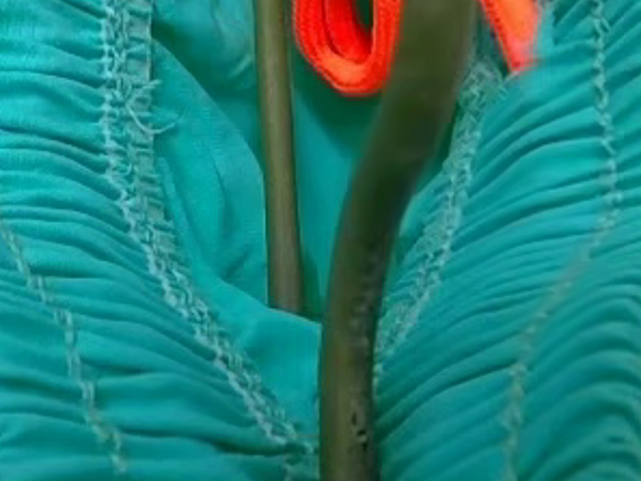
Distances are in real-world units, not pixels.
1. Next, the distance between the spot at pixel (378,438) and the spot at pixel (536,311).
~20 millimeters
2. What's the distance from my viewpoint to the spot at pixel (536,350)?
~82 millimeters
3. Measure the straight-line distance from the spot at pixel (631,50) to the spot at pixel (408,113).
~43 millimeters
4. Say how far the spot at pixel (14,436) is from the spot at pixel (33,35).
~56 millimeters
5. Does the spot at pixel (378,438) lie beyond 30 millimeters of the camera?
Yes
